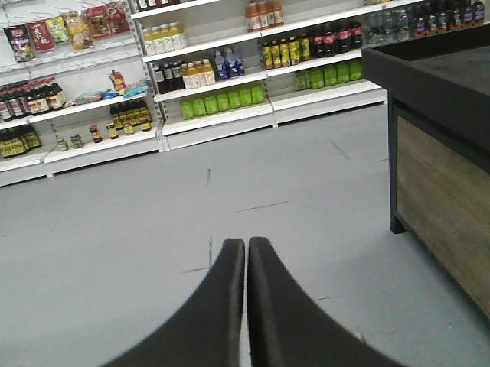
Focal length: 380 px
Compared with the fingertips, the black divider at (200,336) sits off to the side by 0.008 m left.
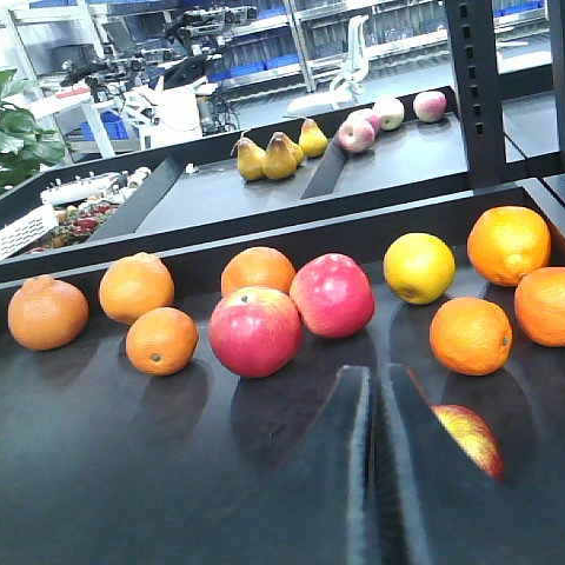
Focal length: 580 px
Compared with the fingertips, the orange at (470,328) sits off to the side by 0.093 m right.
